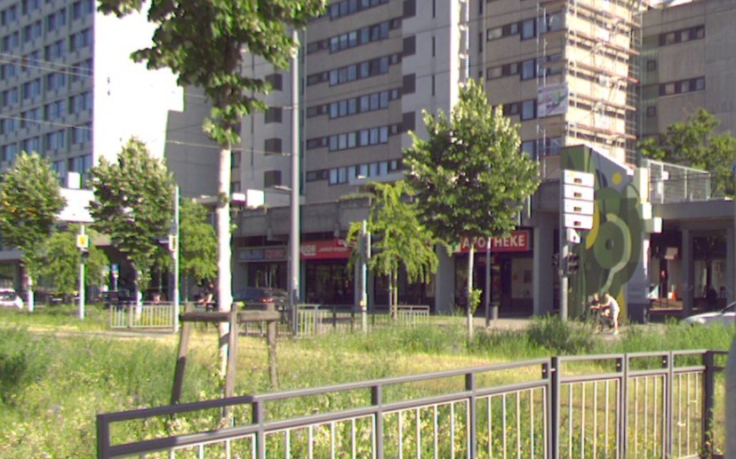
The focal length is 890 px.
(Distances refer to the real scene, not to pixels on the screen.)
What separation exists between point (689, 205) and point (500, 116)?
26.1 metres

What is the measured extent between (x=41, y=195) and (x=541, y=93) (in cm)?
3091

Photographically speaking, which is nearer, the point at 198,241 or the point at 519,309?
the point at 519,309

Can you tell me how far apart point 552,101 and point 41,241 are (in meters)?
31.4

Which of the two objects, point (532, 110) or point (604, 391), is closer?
point (604, 391)

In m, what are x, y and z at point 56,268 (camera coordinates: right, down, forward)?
(-22.42, 2.90, 70.43)

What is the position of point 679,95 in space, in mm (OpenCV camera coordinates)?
(21764, -9191, 59595)

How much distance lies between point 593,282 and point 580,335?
21.0 meters

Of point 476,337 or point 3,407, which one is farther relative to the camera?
point 476,337

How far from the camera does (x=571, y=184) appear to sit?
34.7 metres

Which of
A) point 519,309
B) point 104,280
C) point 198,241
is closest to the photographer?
point 519,309

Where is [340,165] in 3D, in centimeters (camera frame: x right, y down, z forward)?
(-199, -523, 7622)

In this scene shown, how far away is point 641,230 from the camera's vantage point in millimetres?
38294

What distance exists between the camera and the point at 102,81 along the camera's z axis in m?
85.2

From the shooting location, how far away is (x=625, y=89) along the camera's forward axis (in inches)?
2461

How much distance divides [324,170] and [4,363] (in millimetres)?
65854

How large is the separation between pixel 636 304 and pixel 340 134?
138 feet

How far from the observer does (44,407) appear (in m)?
10.3

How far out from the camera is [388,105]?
71097mm

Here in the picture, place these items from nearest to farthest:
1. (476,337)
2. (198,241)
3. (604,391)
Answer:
(604,391) < (476,337) < (198,241)

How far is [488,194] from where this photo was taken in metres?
22.3

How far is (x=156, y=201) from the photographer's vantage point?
1365 inches

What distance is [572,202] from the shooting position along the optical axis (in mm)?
34677
